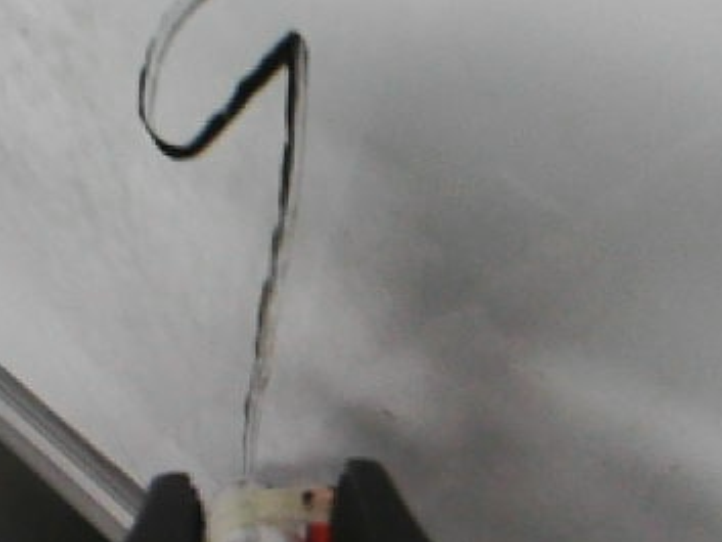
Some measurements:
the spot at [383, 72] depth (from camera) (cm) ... 16.7
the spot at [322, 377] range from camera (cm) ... 20.1
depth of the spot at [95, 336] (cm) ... 23.2
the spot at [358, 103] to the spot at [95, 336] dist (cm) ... 9.8
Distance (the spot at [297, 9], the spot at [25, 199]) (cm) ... 9.3
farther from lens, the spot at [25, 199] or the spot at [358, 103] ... spot at [25, 199]
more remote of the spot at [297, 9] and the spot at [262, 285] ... spot at [262, 285]
